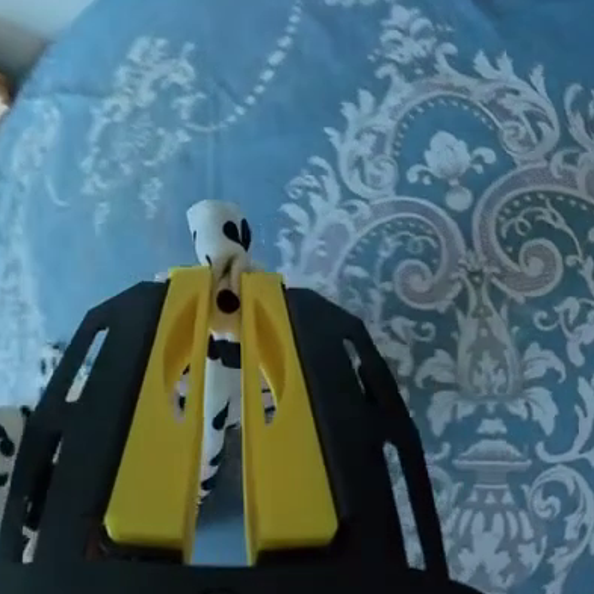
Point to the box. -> no box in this image
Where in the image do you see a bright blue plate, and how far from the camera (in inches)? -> no bright blue plate in this image
i need the depth for the patterned bed cover located at <579, 198>
(in inches) -> 11.5
